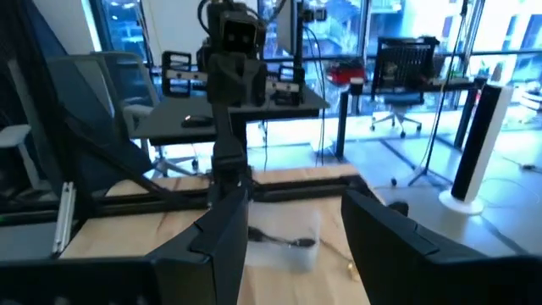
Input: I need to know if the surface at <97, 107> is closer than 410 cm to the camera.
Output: Yep
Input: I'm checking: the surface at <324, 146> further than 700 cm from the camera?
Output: Nope
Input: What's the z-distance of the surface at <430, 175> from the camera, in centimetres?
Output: 257.1
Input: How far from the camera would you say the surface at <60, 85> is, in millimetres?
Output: 1626
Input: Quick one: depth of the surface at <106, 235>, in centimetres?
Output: 62.7
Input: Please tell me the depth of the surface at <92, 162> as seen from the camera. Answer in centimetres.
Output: 69.7
